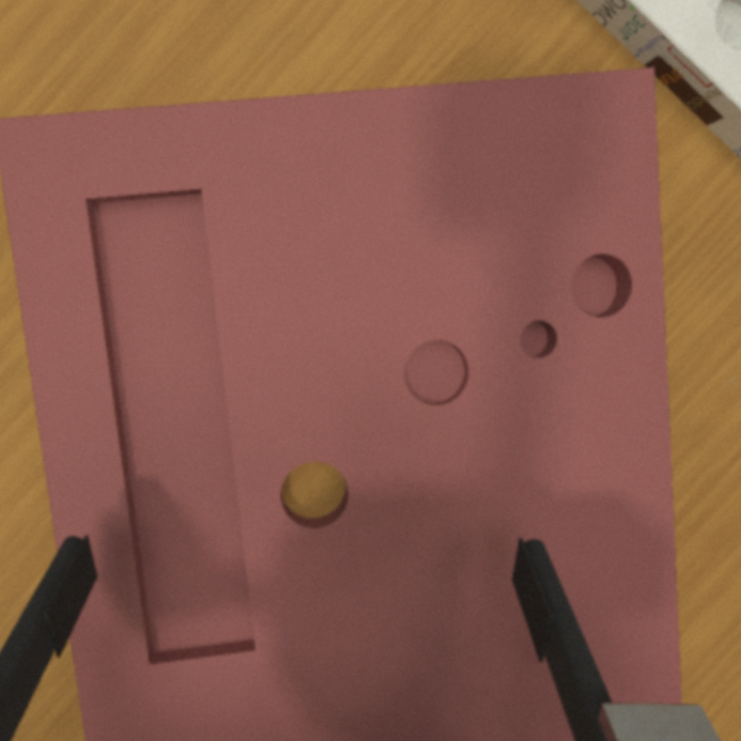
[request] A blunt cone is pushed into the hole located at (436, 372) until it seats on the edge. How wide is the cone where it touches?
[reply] 0.018 m
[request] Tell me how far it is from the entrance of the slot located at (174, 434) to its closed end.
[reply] 0.006 m
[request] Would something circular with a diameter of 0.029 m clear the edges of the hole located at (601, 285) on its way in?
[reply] no
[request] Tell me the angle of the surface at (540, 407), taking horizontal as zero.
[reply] 0 degrees
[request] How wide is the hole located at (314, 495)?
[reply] 0.018 m
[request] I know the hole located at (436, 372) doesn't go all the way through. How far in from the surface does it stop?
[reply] 0.004 m
